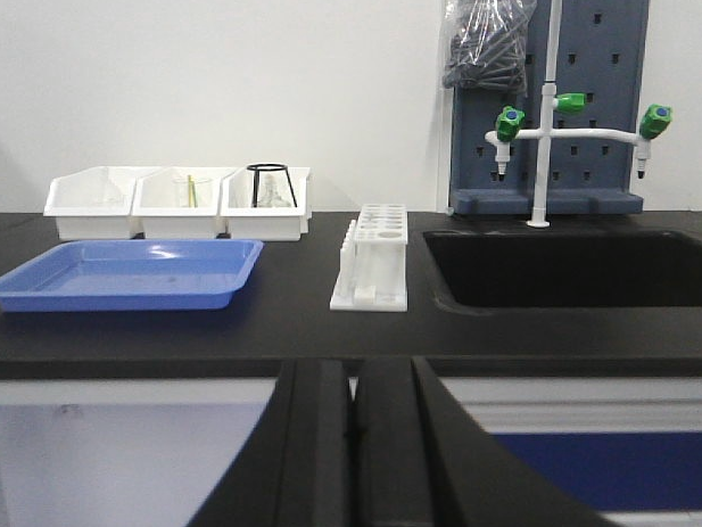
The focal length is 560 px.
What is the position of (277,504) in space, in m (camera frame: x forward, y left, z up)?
(0.076, 0.010, -0.032)

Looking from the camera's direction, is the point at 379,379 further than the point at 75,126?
No

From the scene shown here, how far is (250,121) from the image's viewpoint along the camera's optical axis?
1.26 m

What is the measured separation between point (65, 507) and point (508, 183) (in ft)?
3.65

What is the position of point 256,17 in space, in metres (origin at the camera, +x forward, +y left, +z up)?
(1.198, 0.200, 0.522)

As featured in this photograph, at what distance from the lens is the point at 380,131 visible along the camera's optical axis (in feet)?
4.13

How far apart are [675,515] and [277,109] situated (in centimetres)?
101.6

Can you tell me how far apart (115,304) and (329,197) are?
0.67m

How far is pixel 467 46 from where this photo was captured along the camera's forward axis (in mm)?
1128

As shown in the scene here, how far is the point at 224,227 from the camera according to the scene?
3.558 ft

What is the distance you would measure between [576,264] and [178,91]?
91.3 cm

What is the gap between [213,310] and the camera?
730 millimetres

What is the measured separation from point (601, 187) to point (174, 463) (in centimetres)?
105.4

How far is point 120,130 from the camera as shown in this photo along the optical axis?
50.05 inches

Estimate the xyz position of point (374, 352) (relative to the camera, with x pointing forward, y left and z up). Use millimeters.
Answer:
(610, -26, -95)

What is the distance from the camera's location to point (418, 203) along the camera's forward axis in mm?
1304

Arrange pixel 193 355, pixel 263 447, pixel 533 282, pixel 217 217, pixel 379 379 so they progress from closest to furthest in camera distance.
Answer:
pixel 263 447 → pixel 379 379 → pixel 193 355 → pixel 217 217 → pixel 533 282

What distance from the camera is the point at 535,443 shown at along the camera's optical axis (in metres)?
0.66

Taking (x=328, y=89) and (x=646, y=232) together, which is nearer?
(x=646, y=232)

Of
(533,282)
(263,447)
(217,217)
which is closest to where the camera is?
(263,447)

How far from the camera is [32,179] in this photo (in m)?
1.31

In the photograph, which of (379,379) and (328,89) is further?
(328,89)

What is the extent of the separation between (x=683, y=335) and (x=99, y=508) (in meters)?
1.04
